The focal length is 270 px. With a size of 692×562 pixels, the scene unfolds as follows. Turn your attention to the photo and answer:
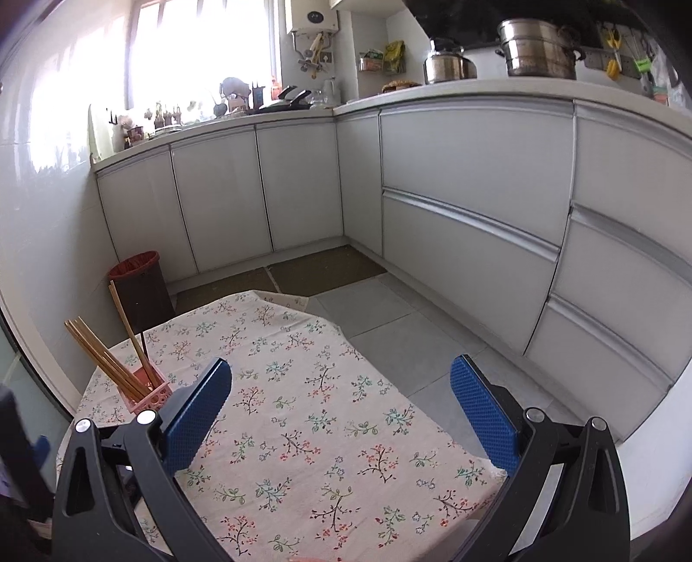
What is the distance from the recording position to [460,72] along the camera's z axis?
693mm

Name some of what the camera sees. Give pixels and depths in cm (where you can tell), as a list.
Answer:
- leaning chopsticks [104, 363]
- tablecloth [325, 389]: 39.5 cm
- basket [149, 396]: 26.2 cm
- cabinet drawers [476, 222]: 65.2 cm

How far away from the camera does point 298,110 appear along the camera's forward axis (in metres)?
1.138

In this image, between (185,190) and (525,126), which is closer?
(525,126)

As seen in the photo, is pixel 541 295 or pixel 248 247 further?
pixel 248 247

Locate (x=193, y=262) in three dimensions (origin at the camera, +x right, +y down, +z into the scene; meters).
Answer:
(-0.728, -0.117, 1.164)

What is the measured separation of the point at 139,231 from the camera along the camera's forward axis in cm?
96.2

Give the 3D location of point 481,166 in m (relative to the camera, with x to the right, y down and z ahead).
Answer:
(0.359, -0.307, 0.569)

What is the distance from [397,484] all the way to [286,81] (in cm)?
201.1

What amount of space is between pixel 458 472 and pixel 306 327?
38.7 centimetres

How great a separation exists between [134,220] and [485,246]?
1386 millimetres

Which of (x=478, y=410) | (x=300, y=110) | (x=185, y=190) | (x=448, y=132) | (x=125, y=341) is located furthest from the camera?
(x=300, y=110)

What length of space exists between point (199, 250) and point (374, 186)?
0.866 meters

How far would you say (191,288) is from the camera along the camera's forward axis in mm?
1229

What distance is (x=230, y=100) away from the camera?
1276 millimetres

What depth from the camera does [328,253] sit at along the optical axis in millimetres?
1460

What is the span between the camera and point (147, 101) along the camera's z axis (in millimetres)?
1067

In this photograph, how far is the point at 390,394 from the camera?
37.7 centimetres
